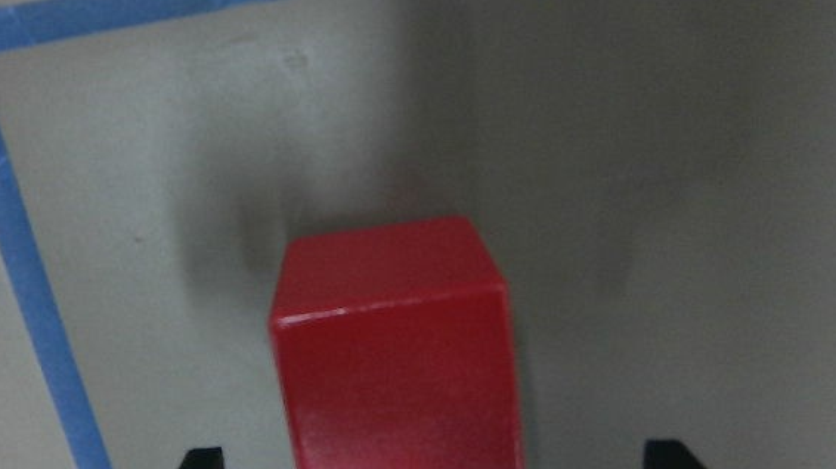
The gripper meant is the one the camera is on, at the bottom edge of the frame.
<question>Where is the red block @ (x=393, y=335) relative to my fingertips, in my own frame (cm)? Number only. Count right and down and forward as positive.</question>
<answer>(-0.9, -3.5, -1.6)</answer>
